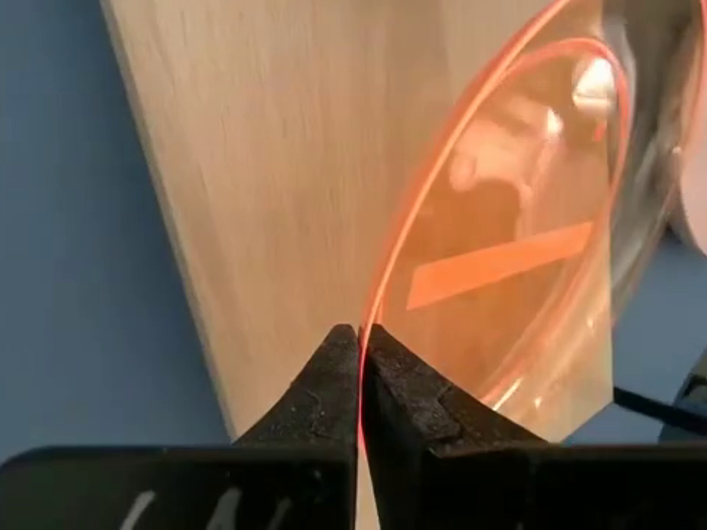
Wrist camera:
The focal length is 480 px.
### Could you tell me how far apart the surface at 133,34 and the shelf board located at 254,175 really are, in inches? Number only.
1.7

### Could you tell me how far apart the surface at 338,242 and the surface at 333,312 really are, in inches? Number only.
0.9

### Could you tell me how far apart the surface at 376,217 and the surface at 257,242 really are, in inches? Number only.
1.6

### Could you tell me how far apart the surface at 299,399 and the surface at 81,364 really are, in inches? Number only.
4.4

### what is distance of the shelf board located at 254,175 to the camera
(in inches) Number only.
5.1

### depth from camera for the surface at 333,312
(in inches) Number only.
5.9

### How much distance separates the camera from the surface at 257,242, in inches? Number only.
5.2

